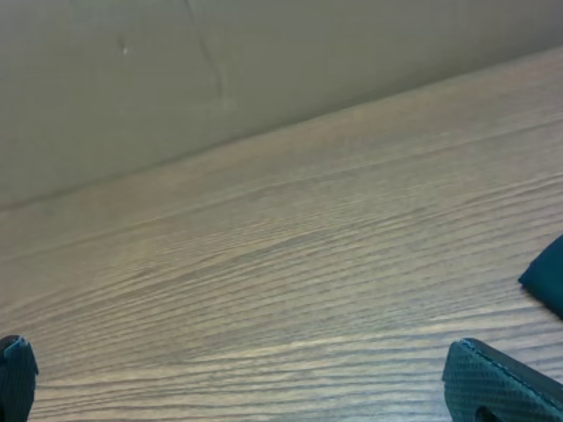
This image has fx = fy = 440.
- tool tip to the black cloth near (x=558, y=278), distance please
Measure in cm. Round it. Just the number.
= 26
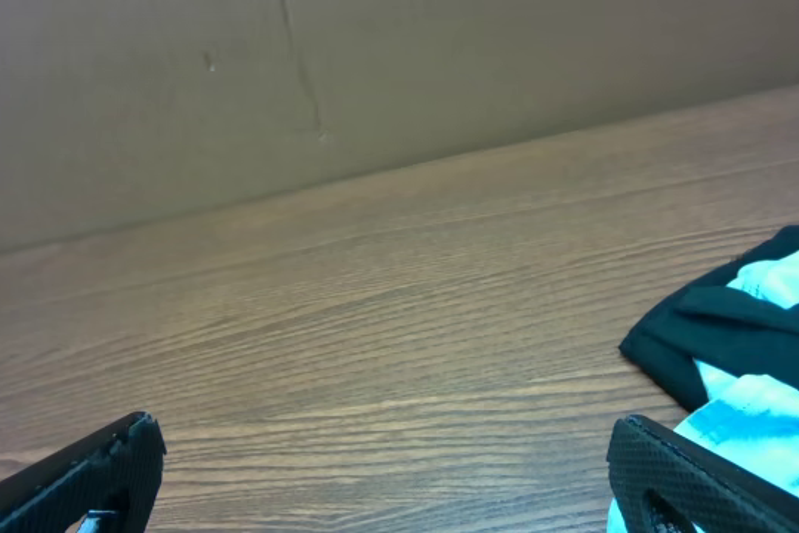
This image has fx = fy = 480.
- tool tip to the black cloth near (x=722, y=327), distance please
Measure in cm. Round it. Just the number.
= 26
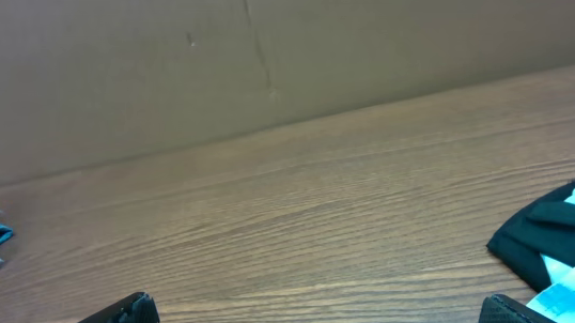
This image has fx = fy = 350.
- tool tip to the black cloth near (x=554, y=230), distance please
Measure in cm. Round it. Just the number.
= 26
